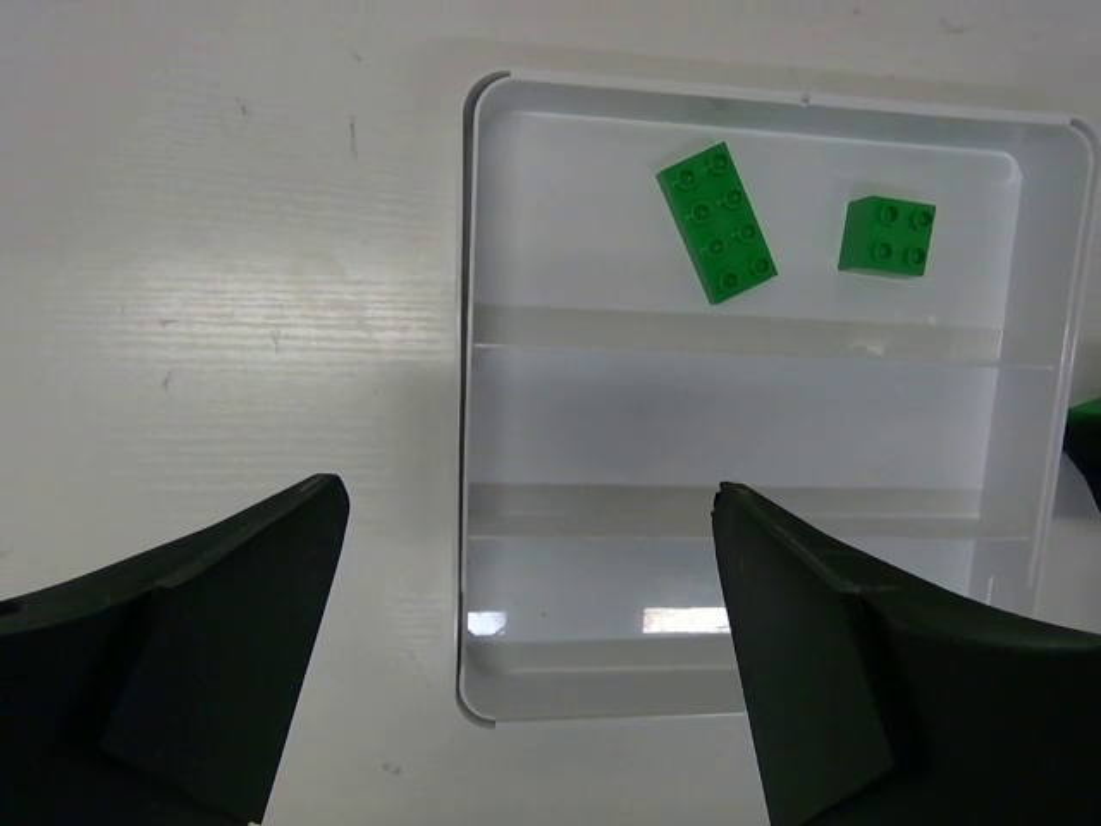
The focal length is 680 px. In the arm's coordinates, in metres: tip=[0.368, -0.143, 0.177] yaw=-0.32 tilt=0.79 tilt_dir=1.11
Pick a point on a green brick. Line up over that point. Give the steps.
Green brick: pixel (706, 190)
Where the gripper would land: (489, 421)
Error right in the image ≈ 0.094 m
Error up in the image ≈ 0.102 m
Image right, in the arm's axes = (cos(yaw), sin(yaw)) = (cos(-0.32), sin(-0.32)) = (0.949, -0.315)
Image up, in the arm's axes = (-sin(yaw), cos(yaw)) = (0.315, 0.949)
Move = error right × image right + error up × image up = 0.094 × (0.949, -0.315) + 0.102 × (0.315, 0.949) = (0.121, 0.067) m
Target = tip + move = (0.368, -0.143) + (0.121, 0.067) = (0.489, -0.076) m
Distance to move = √(0.121² + 0.067²) = 0.138 m
Lined up before moving (within 0.02 m)? 0.138 ≥ 0.02, so no
